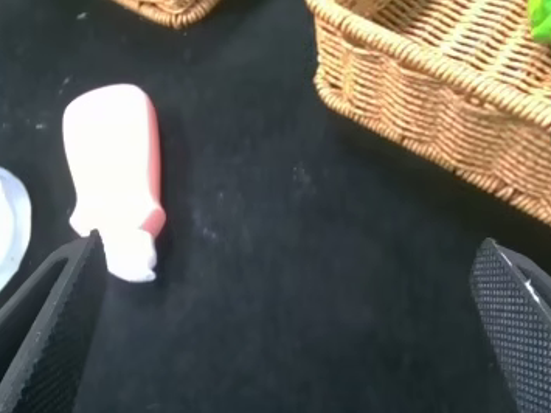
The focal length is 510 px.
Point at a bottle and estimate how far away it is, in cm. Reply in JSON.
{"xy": [110, 120], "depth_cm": 28.4}
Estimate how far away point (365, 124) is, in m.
0.281
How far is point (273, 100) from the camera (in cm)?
30.2
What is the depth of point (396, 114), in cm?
25.6
